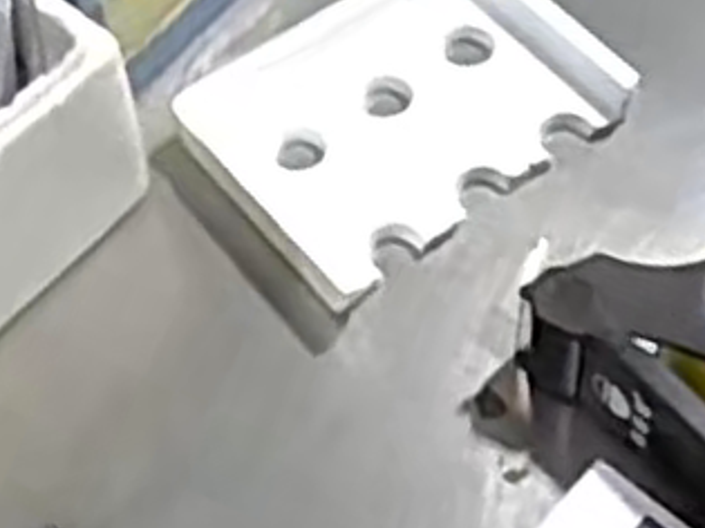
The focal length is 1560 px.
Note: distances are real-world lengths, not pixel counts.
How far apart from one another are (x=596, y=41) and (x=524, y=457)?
227mm

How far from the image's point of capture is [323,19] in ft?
2.690

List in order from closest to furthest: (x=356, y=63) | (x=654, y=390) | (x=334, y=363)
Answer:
(x=654, y=390) < (x=334, y=363) < (x=356, y=63)

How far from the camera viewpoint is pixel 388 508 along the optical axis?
694 millimetres

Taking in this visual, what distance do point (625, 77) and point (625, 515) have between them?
236 mm

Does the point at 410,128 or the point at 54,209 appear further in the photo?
the point at 410,128

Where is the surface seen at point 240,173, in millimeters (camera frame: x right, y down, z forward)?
(-55, -45, 772)

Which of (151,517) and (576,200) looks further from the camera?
(576,200)

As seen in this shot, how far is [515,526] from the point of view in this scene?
2.247 ft

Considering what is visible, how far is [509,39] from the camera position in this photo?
2.688 feet

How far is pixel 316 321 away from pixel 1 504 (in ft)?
0.543

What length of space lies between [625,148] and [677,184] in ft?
0.103

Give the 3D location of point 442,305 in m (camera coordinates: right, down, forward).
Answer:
(0.043, 0.020, 0.750)

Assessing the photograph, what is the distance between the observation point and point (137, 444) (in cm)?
69.4

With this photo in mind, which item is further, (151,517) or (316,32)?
(316,32)

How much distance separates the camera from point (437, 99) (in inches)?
32.00

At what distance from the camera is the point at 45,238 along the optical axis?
0.722m

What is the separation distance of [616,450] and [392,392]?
0.106 metres

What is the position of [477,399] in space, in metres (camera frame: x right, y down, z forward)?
(0.058, 0.062, 0.722)

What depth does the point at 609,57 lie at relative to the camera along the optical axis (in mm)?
792

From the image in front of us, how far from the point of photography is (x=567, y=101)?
79.9 centimetres

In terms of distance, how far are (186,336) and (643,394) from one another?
0.693 feet

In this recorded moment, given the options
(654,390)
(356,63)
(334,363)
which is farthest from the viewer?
(356,63)
